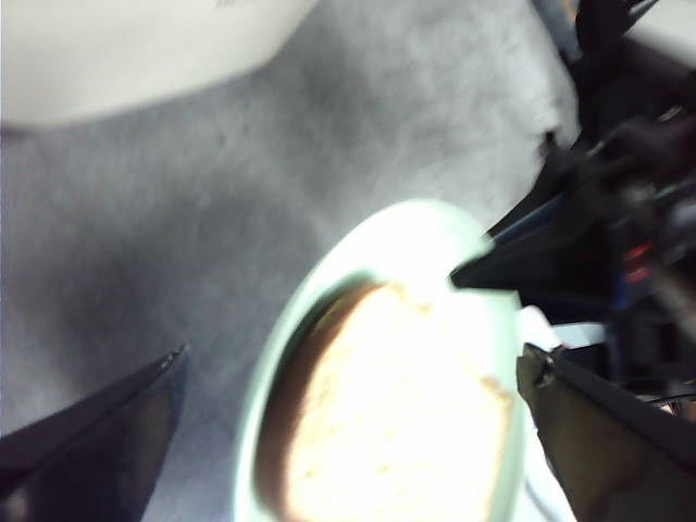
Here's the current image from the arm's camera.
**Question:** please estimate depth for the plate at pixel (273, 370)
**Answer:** Roughly 143 millimetres

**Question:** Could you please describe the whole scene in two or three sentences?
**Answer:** A slice of bread lies on a pale green plate on a grey surface. Dark gripper fingers reach in from the lower left and right edges, and a blurry black mechanical arm is on the right. Part of a white object is visible at the top left.

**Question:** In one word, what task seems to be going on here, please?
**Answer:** Serving

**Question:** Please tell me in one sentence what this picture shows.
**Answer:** The picture shows a close-up view of a slice of bread on a light green plate, with dark gripper fingers on either side and a black robotic arm nearby.

